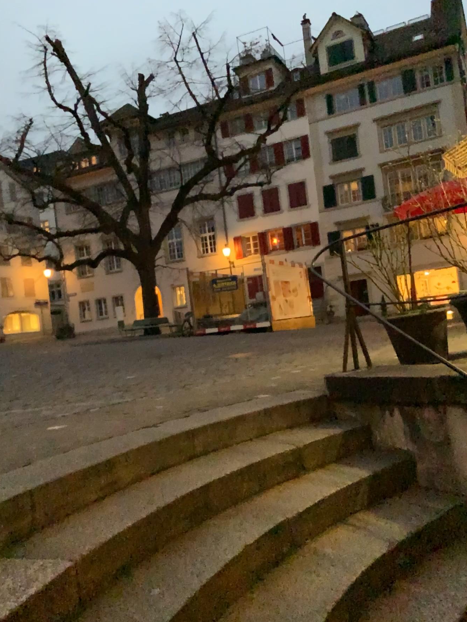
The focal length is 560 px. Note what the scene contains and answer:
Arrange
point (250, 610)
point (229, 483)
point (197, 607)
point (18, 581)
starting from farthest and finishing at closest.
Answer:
1. point (229, 483)
2. point (250, 610)
3. point (197, 607)
4. point (18, 581)

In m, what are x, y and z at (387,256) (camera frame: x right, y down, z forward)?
(1.12, -0.39, 4.08)

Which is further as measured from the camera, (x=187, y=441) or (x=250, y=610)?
(x=187, y=441)

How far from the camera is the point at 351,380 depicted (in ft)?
11.1

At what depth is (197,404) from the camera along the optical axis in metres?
3.85

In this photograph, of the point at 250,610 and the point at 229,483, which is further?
the point at 229,483

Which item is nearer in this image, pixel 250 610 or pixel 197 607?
pixel 197 607

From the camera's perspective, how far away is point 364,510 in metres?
2.87

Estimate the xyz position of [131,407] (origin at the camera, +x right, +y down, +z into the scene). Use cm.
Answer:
(-70, 67, 389)

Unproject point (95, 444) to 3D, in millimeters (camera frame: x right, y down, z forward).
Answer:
(-674, 649, 2743)

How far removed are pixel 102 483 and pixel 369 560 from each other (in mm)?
1141

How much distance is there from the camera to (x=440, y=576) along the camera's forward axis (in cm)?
248

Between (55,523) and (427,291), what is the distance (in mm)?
2865

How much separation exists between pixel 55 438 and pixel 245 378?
6.72ft

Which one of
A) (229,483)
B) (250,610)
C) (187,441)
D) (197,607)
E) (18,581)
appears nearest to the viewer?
(18,581)

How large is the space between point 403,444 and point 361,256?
1.58 m

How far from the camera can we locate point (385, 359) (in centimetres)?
382

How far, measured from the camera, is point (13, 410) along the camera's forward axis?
4243mm

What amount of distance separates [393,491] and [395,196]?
2106 millimetres

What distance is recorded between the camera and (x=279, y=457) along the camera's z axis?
2.97 metres

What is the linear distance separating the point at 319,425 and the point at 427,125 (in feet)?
6.97

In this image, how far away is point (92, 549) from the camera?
1833 mm

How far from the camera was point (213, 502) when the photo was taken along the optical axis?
2.54 metres
